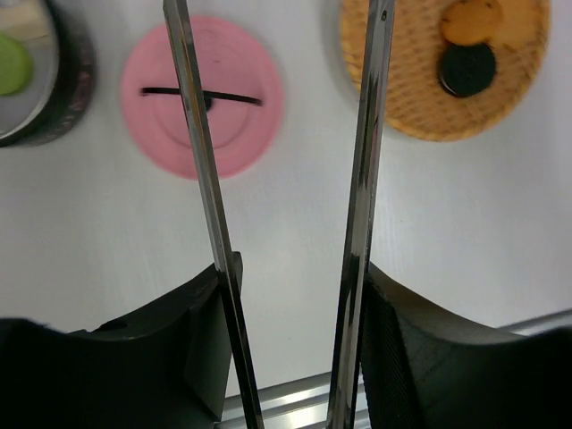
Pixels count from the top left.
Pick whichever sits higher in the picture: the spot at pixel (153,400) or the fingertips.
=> The fingertips.
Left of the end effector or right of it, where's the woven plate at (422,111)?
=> Right.
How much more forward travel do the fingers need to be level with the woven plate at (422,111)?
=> Approximately 6.8in.
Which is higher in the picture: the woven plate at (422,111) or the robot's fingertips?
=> The woven plate at (422,111).
